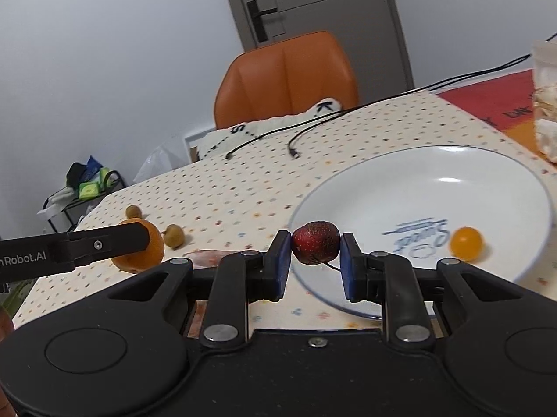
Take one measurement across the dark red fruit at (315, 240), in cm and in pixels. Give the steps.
Actual size ≈ 1.8 cm
Endpoints: (315, 221), (315, 265)
Size in the image = 265 - 221 = 44 px
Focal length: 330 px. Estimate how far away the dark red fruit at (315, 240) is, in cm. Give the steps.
Distance from the camera = focal length * actual size / size in the image = 330 * 1.8 / 44 = 13.5 cm
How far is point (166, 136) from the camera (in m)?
1.80
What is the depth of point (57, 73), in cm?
152.1
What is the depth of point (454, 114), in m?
0.47
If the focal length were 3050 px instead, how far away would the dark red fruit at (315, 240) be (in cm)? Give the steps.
Distance from the camera = focal length * actual size / size in the image = 3050 * 1.8 / 44 = 124.8 cm
